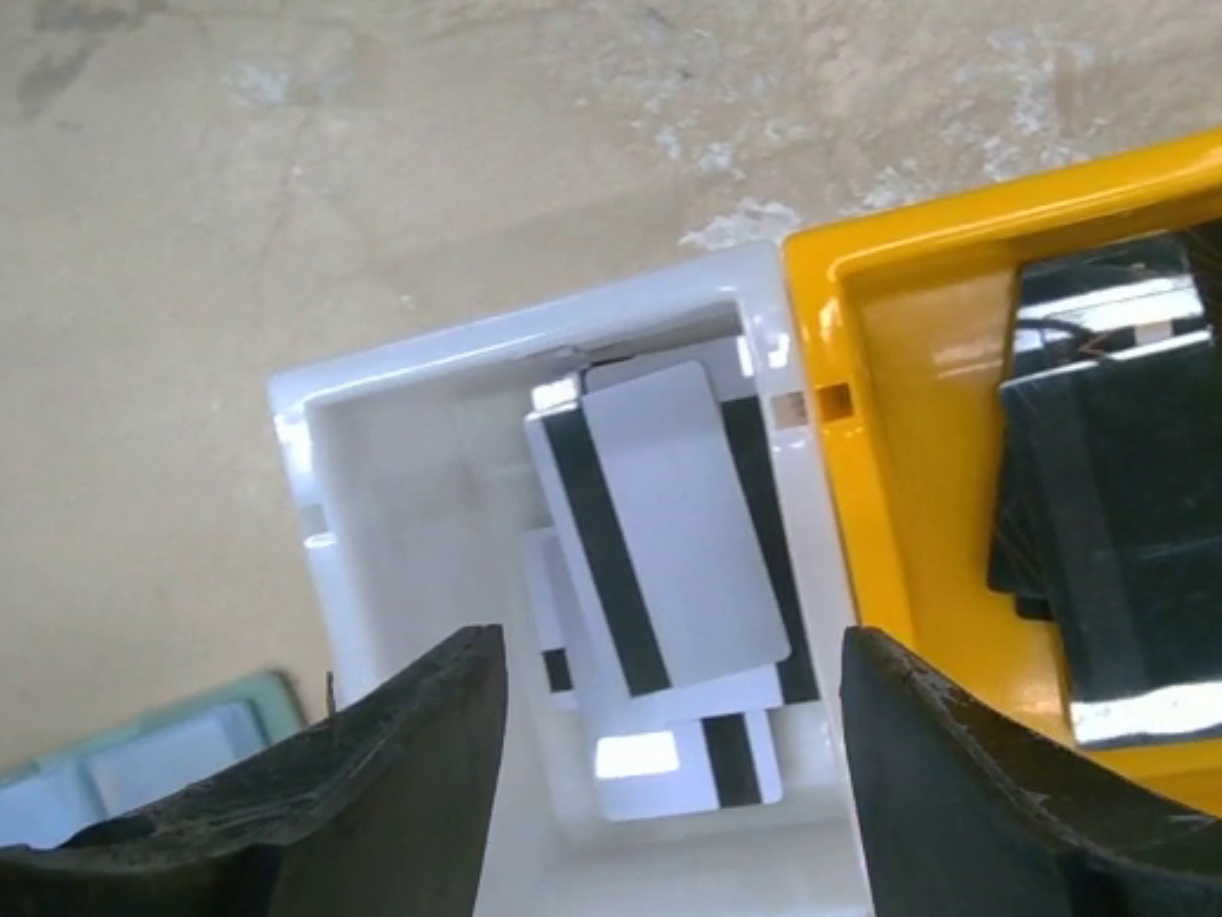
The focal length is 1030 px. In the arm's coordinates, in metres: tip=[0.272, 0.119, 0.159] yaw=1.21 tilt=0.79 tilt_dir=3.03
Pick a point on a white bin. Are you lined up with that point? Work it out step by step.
White bin: at (703, 889)
Where the gripper would land if lowered vertically: (791, 550)
Error right in the image ~ -0.022 m
Error up in the image ~ -0.093 m
Image right, in the arm's axes = (cos(yaw), sin(yaw)) = (cos(1.21), sin(1.21)) = (0.353, 0.936)
Image up, in the arm's axes = (-sin(yaw), cos(yaw)) = (-0.936, 0.353)
Move = error right * image right + error up * image up = -0.022 * (0.353, 0.936) + (-0.093) * (-0.936, 0.353) = (0.079, -0.053) m
New position = tip + move = (0.272, 0.119) + (0.079, -0.053) = (0.351, 0.066) m
Distance to move = sqrt(0.079**2 + (-0.053)**2) = 0.095 m
Lined up (within 0.02 m)? 0.095 >= 0.02, so no
